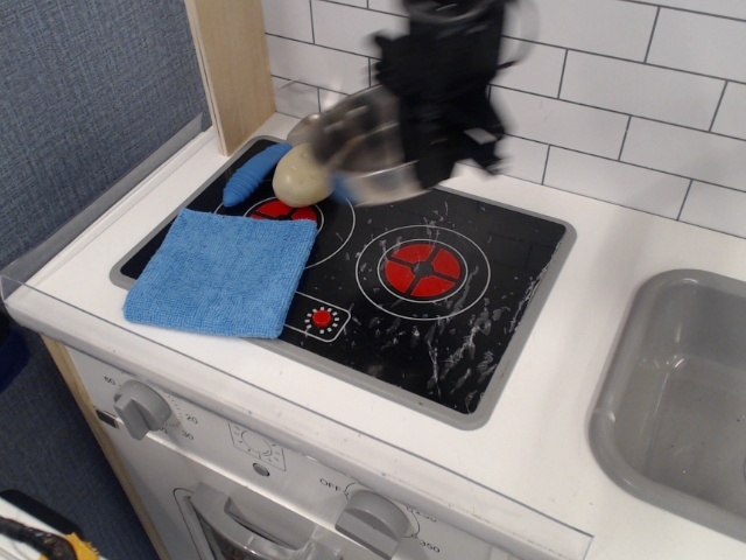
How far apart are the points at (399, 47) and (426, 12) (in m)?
0.063
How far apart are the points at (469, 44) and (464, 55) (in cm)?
0.5
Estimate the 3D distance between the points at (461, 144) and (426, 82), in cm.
3.6
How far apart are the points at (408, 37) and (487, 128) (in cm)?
6.0
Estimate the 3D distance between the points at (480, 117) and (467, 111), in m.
0.007
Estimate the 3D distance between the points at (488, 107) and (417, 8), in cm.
6.0
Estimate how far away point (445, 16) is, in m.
0.321
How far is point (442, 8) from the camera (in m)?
0.321
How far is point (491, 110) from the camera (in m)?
0.351
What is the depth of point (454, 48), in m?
0.338
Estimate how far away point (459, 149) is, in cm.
36.5
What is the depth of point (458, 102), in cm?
35.5
